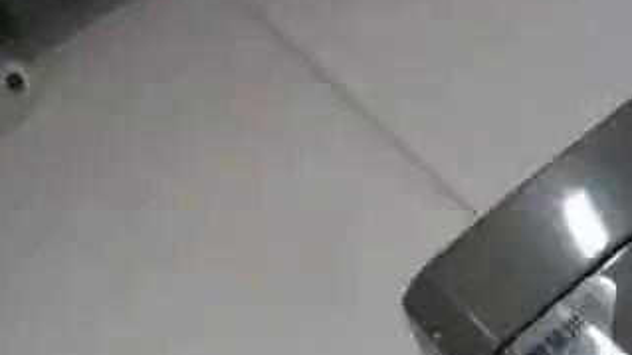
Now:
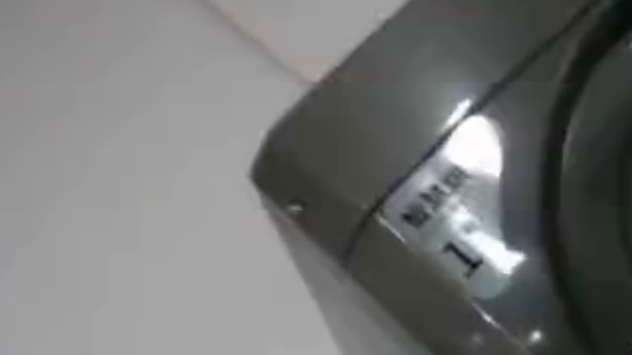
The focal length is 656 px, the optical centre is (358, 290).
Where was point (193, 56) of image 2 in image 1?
[338, 151]
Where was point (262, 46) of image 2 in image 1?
[401, 145]
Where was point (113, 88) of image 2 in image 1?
[268, 176]
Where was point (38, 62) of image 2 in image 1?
[206, 149]
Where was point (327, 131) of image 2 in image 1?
[470, 274]
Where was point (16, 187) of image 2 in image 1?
[180, 258]
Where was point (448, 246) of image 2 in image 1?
out of view
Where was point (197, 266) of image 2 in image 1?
[329, 342]
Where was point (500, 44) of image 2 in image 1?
[621, 210]
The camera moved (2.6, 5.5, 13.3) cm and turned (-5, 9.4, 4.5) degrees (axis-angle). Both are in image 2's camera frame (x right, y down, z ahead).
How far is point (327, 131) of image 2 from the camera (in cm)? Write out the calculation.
Same point in image 1: (470, 274)
Lens distortion: small
With the camera's turn undone = (470, 274) rotated by (5, -9.4, -4.5) degrees = (358, 213)
Parallax in y = 213 - 131 = 82 px
Pixels from centre = 213 - 290 = -77 px
Depth = (focal length * move down - pixels from centre * move ahead) / parallax = (656 * 5.5 - (-77) * 13.3) / 82 = (3608 - (-1024.1)) / 82 = 4632.1 / 82 = 56.5 cm
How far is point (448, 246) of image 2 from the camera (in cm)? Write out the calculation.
Same point in image 1: out of view, so can't triangulate
Depth by eye: about 49.6 cm
